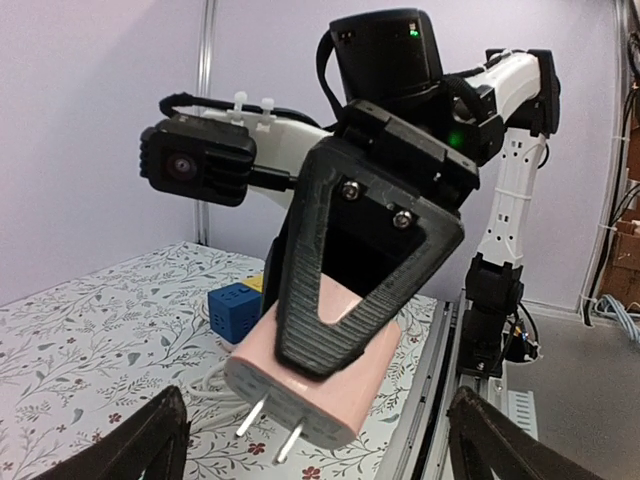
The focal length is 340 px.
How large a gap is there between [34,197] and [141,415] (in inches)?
27.17

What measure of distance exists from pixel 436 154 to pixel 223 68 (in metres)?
0.893

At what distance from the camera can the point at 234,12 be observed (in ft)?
2.598

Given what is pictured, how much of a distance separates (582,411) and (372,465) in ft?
0.994

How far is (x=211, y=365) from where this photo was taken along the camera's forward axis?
0.428m

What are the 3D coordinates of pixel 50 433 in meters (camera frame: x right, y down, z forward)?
(-0.295, 0.221, 0.252)

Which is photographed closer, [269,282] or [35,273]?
[269,282]

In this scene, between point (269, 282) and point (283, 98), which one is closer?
point (269, 282)

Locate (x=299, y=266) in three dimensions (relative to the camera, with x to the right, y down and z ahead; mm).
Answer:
(-5, 9, 99)

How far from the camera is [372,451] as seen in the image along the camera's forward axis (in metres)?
0.303

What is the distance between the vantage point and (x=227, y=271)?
2.461 feet

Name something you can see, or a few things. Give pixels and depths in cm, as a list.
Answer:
- plug [320,390]: 8.1 cm
- blue socket cube [236,312]: 43.0 cm

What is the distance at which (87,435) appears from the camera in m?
0.268

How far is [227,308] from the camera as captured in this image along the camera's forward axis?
42.5cm

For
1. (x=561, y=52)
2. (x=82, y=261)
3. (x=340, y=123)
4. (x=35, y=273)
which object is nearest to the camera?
(x=340, y=123)

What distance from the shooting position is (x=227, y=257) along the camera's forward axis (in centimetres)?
83.6

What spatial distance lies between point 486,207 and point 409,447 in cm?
50.6

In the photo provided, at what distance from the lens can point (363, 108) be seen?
129 mm
